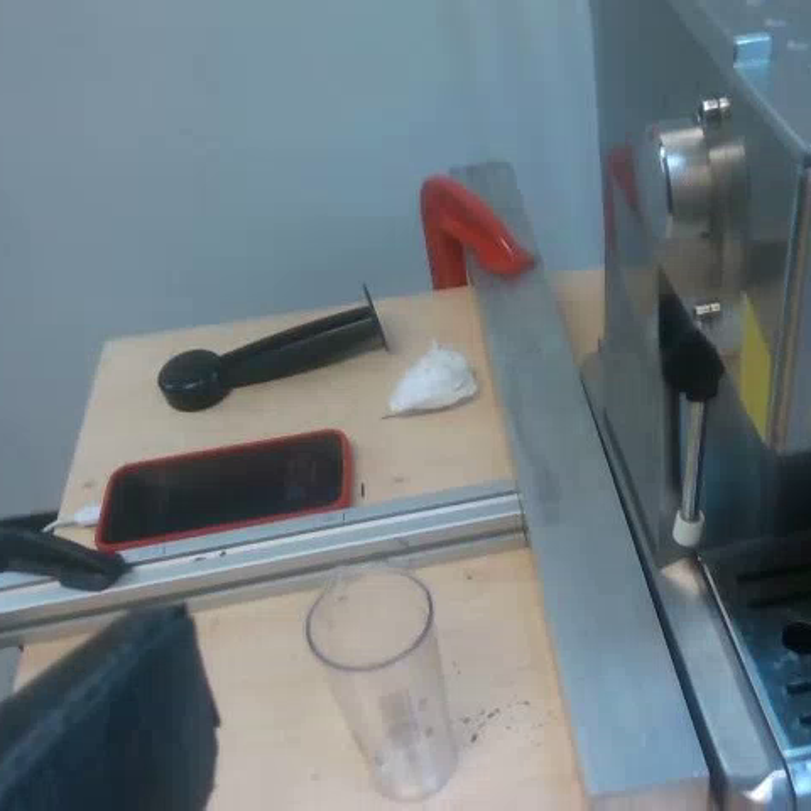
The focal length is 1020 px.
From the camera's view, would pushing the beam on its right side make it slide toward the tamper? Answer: yes
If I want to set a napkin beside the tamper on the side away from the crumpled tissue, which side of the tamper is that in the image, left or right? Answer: left
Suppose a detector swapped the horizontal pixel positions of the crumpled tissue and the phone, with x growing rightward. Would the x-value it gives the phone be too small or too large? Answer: too large
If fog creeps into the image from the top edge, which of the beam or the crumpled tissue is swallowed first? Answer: the crumpled tissue
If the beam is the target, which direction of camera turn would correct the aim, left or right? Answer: right
